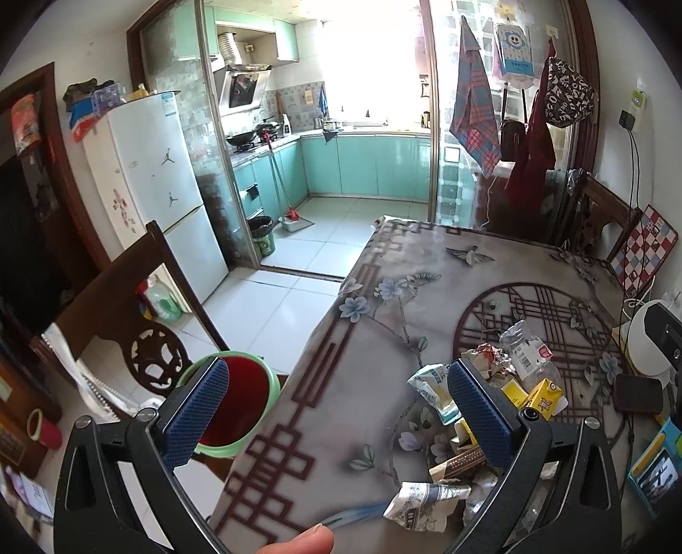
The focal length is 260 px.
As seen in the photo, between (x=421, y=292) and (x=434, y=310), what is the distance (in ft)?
0.187

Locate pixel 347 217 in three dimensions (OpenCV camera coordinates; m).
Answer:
(0.102, -0.604, 2.461)

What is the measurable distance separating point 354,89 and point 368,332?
3014 millimetres

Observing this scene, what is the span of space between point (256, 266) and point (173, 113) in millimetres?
1287

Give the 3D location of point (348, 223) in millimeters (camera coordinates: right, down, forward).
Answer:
(109, -514, 2356)

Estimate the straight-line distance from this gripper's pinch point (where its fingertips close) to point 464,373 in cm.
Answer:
6.5

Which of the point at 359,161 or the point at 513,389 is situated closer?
the point at 513,389

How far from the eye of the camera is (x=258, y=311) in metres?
1.600

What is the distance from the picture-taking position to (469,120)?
2.662 ft

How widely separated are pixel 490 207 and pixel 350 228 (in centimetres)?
137.2

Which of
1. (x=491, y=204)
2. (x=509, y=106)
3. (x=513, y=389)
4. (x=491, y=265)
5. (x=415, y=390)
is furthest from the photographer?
(x=491, y=204)

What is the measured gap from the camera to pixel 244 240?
184.7 cm

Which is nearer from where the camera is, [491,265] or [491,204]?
[491,265]

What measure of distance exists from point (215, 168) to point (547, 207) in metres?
1.993

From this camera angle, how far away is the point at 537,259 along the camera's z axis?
0.552 m

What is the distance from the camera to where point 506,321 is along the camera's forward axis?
424 millimetres

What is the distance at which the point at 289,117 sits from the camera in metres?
2.862

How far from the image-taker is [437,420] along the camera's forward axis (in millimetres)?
311

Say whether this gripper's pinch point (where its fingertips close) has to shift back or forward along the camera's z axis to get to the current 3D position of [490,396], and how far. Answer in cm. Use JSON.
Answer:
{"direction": "back", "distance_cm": 5.4}

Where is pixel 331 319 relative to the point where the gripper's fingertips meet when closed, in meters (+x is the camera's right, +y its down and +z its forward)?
(-0.009, 0.039, 0.356)

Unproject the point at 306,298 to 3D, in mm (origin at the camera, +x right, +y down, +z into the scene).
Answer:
(-190, 113, 1642)

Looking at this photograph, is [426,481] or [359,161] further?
[359,161]

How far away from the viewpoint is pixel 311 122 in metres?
2.822

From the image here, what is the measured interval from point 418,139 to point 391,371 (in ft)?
7.907

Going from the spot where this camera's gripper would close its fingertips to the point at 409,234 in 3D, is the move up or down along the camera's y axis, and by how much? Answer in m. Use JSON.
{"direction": "up", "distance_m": 0.160}

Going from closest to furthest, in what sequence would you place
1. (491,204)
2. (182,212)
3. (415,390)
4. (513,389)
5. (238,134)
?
1. (513,389)
2. (415,390)
3. (491,204)
4. (182,212)
5. (238,134)

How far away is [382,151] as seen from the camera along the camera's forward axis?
7.721 feet
